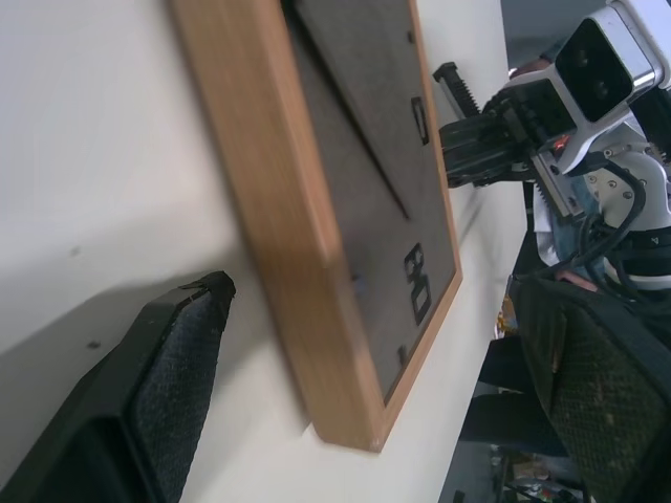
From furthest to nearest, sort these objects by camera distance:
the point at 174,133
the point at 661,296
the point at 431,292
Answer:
the point at 661,296
the point at 431,292
the point at 174,133

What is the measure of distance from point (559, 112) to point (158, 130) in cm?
21.4

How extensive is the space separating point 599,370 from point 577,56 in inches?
7.63

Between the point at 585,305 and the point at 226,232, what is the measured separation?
0.080 metres

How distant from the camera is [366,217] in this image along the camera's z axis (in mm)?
110

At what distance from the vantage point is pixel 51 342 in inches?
2.89

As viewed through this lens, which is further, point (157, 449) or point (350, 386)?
point (350, 386)

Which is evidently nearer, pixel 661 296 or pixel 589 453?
pixel 589 453

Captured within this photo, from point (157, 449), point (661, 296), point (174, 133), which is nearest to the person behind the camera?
point (157, 449)

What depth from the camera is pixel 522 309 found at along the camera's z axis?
0.094 metres

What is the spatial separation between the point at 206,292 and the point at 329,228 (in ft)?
0.101

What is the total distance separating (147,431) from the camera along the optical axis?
0.198 feet

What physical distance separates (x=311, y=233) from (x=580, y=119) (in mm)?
195

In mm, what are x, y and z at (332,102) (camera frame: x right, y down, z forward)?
(-1, -36, 97)

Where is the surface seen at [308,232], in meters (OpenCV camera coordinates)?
(-0.006, -0.005, 0.093)

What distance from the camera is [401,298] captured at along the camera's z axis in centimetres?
13.2

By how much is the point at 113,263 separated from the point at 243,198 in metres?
0.031

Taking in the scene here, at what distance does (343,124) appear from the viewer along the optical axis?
0.101 meters

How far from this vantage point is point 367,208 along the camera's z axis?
4.37 inches

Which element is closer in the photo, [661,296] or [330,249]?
[330,249]

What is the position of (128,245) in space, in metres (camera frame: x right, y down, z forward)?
(-0.042, -0.002, 0.084)

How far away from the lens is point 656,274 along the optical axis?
31.5 centimetres

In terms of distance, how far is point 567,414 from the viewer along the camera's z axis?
0.255 ft
